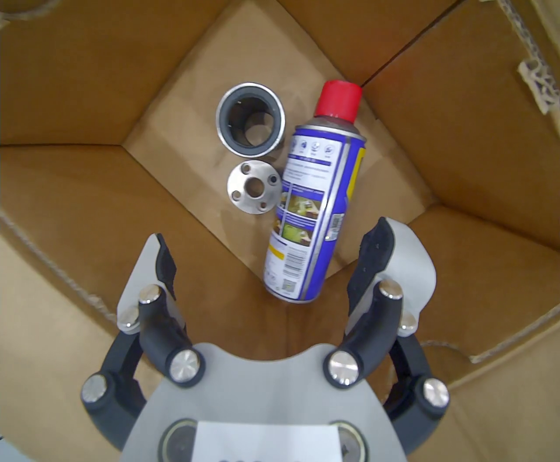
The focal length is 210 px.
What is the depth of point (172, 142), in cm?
22.9
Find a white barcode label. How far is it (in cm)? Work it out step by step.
Location: (333, 231)
Edge pixels: (330, 240), (338, 213)
Size in pixels = √((338 − 330)² + (240 − 213)²) = 28 px
True size ≈ 2.5 cm
Distance = focal length × true size ÷ size in pixels = 210 × 2.5 ÷ 28 = 18.8 cm
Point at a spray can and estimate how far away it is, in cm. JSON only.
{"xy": [327, 149], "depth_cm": 15.5}
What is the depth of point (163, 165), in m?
0.238
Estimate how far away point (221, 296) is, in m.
0.200
